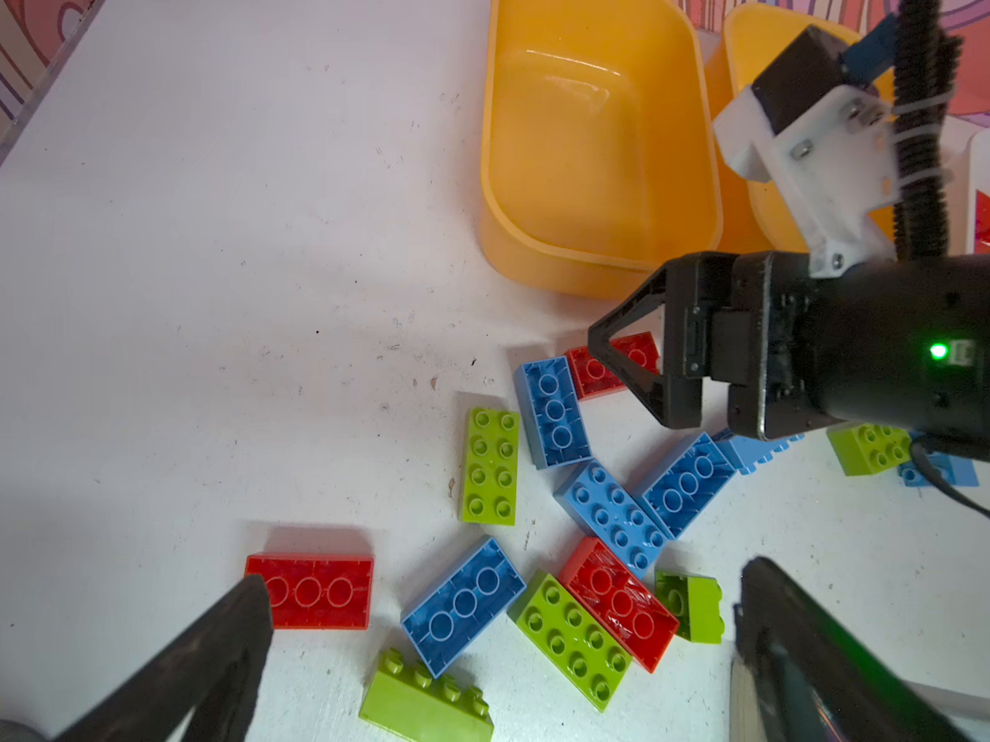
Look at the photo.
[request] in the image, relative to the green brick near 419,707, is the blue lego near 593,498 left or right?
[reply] right
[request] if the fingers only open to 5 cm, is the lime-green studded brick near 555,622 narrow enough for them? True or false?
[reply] True.
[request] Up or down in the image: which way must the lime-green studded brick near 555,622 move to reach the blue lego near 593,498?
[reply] up
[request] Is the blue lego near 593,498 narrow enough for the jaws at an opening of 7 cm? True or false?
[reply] True.
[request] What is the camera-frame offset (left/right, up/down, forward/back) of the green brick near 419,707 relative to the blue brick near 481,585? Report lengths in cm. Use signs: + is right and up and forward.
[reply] [-3.1, -3.8, -3.3]
